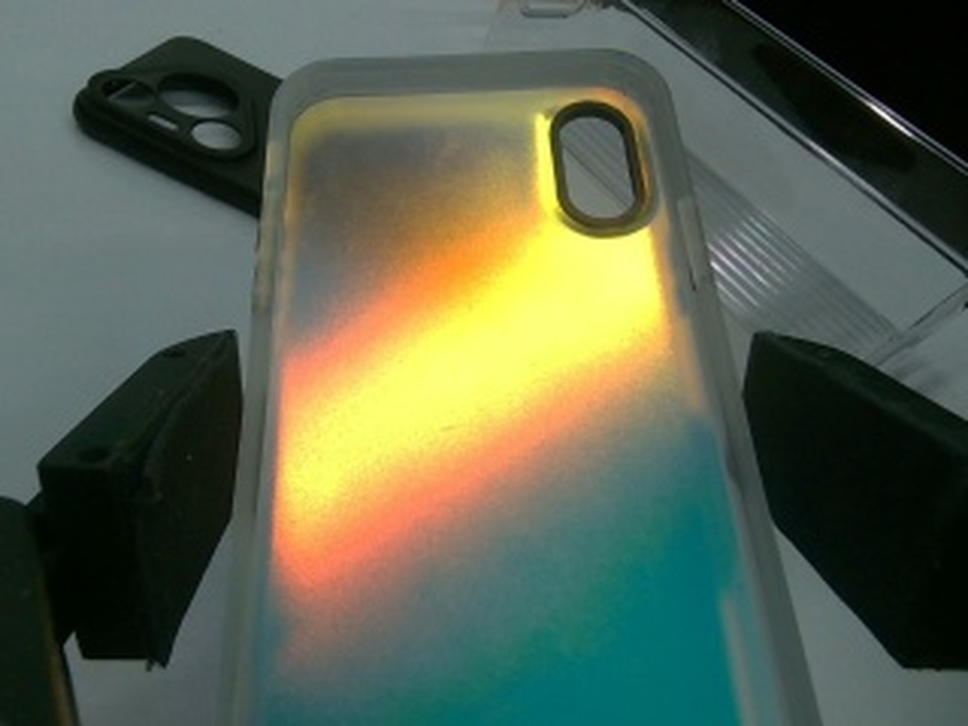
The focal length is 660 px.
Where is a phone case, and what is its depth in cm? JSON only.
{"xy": [506, 570], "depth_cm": 8.1}
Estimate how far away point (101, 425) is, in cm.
7.2
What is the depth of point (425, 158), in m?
0.104
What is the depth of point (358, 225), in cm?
10.0
